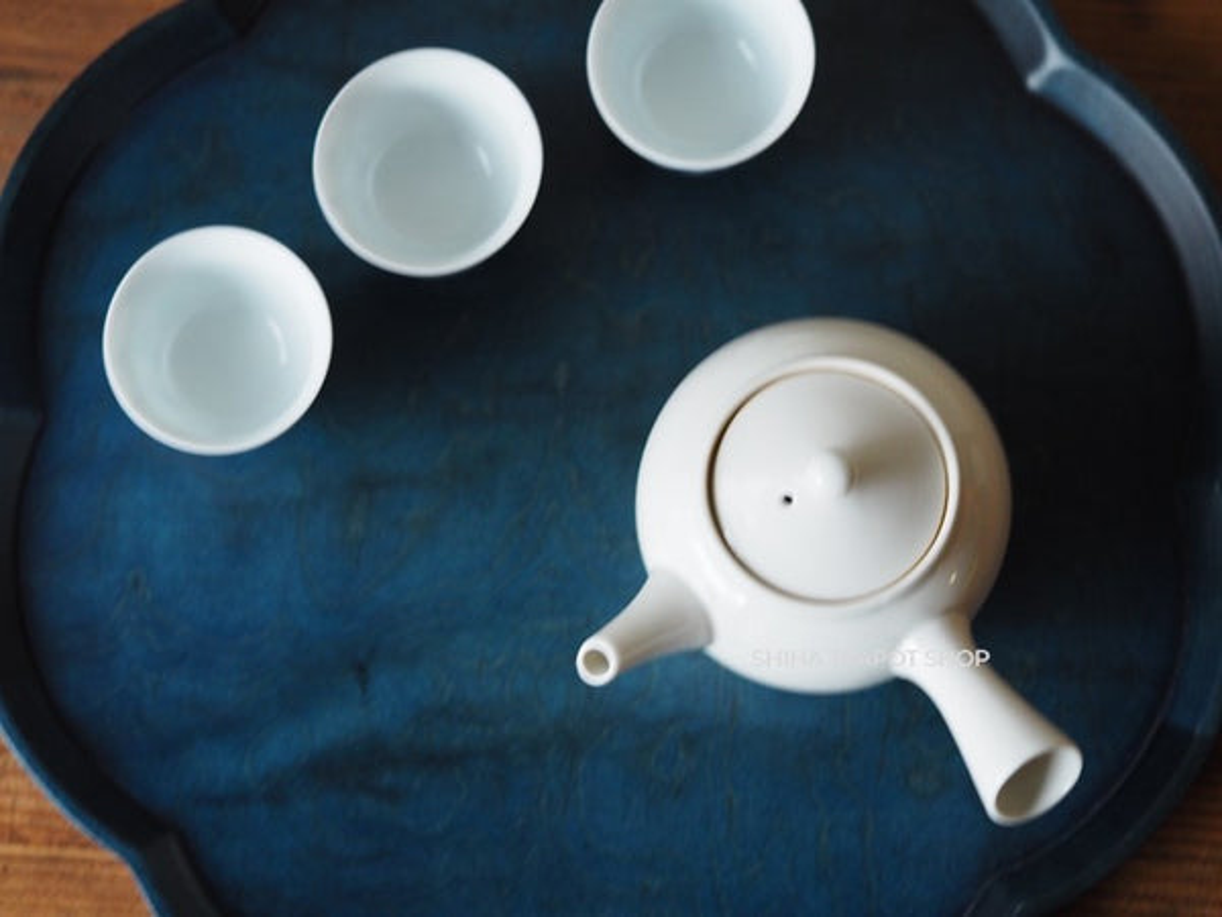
width (the teapot lid)	2.4 inches.
the white porcelain teacup located at (216, 341) real width	2.7 inches.
the teapot body width, estimated	3.6 inches.
the white teapot width	5.7 inches.
distant one of the white porcelain teacup located at (216, 341), the teapot lid	The white porcelain teacup.
